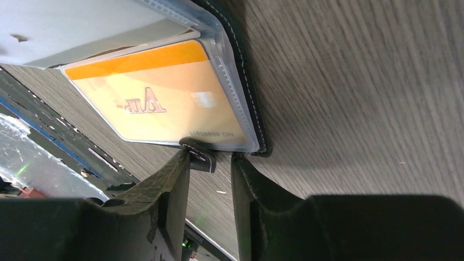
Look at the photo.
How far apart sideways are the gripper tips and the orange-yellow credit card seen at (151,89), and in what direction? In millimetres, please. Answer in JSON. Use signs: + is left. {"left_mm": 25}
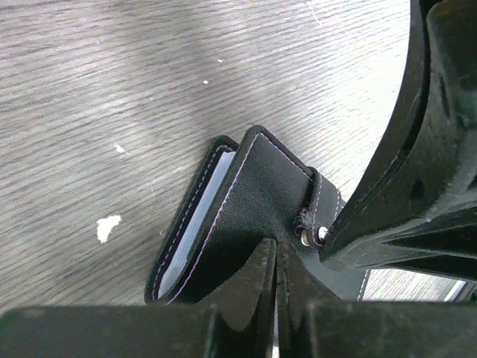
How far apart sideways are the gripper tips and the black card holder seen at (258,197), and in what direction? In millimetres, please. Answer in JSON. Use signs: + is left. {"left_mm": 6}
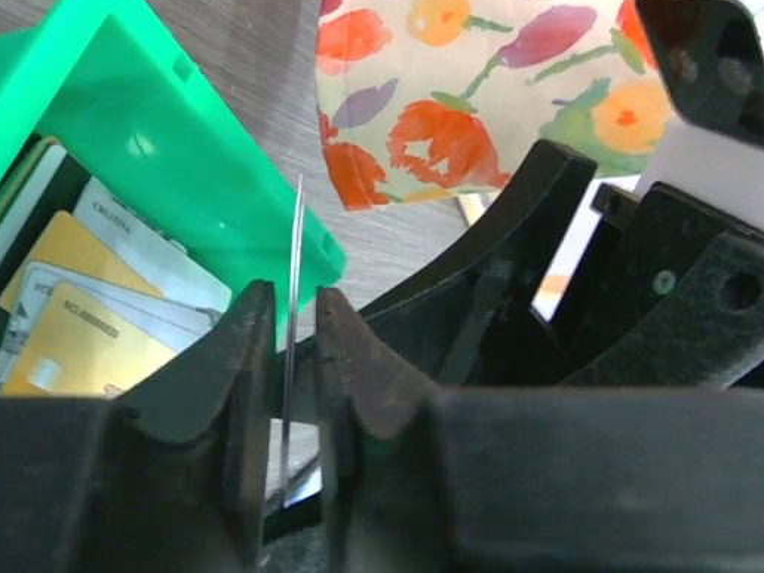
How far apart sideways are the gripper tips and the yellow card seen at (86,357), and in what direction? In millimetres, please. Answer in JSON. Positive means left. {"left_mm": 67}
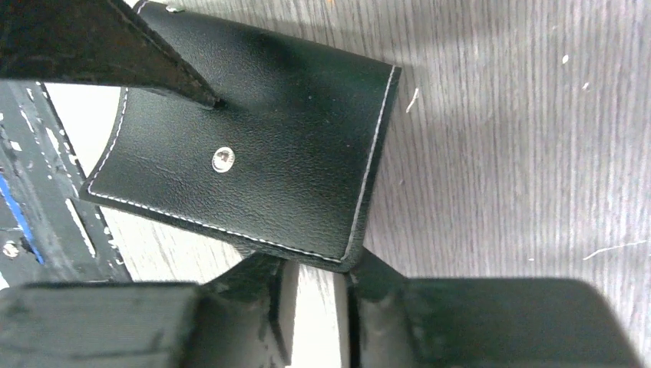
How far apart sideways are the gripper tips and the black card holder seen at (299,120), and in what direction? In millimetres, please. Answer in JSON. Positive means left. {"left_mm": 4}
